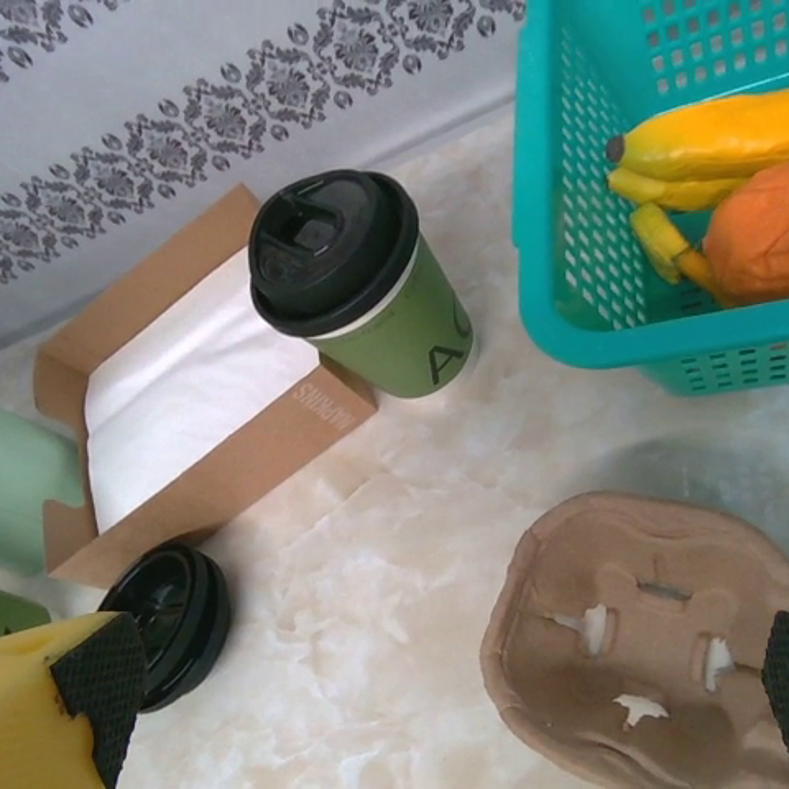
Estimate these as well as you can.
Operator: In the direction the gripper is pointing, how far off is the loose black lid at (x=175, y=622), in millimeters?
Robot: roughly 197 millimeters
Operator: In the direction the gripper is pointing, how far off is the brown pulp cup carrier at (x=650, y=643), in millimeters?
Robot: roughly 125 millimeters
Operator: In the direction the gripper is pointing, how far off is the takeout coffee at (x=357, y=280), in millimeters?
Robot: roughly 201 millimeters
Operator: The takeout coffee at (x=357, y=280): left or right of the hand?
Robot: left
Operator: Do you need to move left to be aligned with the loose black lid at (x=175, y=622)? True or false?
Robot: true
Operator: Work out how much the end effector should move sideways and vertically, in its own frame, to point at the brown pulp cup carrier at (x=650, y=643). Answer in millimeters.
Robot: right by 81 millimeters, down by 132 millimeters
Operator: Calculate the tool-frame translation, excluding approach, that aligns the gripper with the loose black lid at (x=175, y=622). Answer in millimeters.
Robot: left by 152 millimeters, down by 191 millimeters
